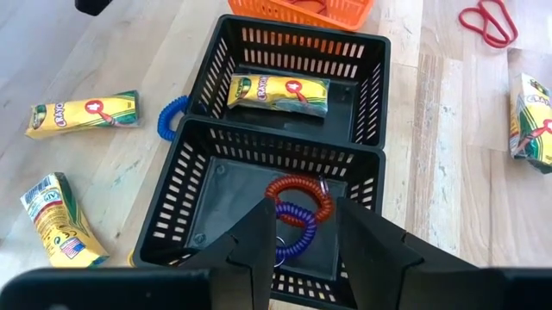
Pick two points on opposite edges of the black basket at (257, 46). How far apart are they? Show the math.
Physical size ≈ 15.3 cm
Opposite edges: (201, 67), (387, 93)
Apparent size = √((387 − 201)² + (93 − 67)²) = 188 px
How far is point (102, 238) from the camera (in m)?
0.24
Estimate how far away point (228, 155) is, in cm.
24.9
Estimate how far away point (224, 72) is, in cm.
26.5
